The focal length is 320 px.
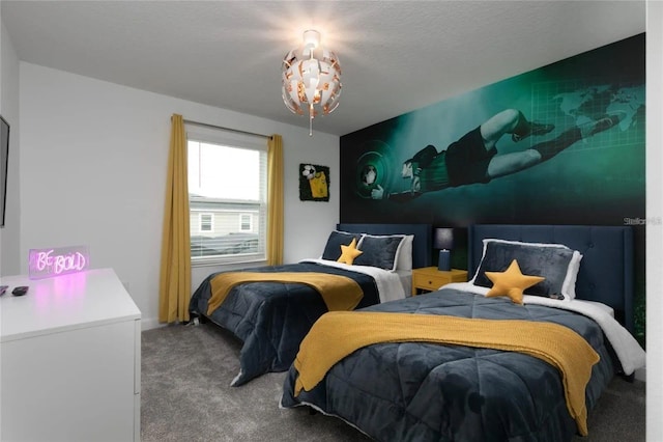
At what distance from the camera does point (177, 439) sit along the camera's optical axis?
1702 millimetres

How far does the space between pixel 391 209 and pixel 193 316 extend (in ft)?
8.84

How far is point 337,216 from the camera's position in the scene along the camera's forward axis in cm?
504

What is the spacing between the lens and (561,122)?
108 inches

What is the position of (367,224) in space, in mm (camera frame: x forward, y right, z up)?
(4449, 490, -50)

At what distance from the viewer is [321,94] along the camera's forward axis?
2.18 m

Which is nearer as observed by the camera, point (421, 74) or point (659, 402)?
point (659, 402)

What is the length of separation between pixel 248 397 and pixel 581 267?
264 centimetres

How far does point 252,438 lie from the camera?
67.0 inches

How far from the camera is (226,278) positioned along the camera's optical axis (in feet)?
10.3

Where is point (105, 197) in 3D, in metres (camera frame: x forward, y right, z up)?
(3.18, -2.22, 0.23)

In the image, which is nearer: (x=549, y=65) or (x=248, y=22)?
(x=248, y=22)

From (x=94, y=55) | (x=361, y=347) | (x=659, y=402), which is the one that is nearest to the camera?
(x=659, y=402)

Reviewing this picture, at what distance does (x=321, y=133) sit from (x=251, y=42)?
96.5 inches

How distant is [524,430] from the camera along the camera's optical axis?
44.8 inches

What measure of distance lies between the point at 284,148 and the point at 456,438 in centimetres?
389

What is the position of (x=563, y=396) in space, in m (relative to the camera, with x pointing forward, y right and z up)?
(1.36, 0.97, -0.74)

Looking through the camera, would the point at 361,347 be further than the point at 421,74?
No

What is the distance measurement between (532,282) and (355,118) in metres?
2.84

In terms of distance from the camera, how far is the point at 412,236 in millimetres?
3791

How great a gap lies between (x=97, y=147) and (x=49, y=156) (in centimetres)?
38

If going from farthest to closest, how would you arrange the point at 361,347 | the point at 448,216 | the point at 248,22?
the point at 448,216 > the point at 248,22 > the point at 361,347

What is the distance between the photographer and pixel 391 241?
367 cm
